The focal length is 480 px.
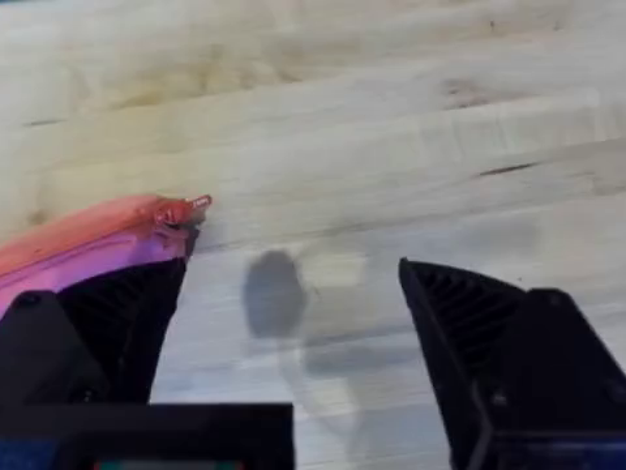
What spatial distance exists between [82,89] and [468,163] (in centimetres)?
34.4

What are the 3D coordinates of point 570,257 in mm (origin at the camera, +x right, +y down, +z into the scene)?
(212, 19, 406)

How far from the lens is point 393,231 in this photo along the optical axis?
407mm

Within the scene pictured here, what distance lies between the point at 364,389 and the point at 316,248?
0.12 metres

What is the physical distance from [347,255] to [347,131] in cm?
10.7

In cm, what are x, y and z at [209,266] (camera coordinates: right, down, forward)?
(-8.9, 2.7, 40.4)

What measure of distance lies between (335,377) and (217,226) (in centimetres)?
16.1

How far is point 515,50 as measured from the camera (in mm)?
417

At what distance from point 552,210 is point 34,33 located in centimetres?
47.9

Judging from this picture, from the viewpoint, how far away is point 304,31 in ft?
1.37

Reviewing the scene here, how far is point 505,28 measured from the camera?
1.372 ft

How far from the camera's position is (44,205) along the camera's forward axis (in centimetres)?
40.6

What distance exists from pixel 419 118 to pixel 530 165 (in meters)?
0.10

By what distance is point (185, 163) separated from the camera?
409 millimetres

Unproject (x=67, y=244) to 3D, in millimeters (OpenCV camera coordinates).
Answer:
(-174, 7, 328)

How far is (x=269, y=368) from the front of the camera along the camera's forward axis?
0.40 meters

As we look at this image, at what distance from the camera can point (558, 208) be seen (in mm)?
409

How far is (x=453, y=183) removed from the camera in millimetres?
410
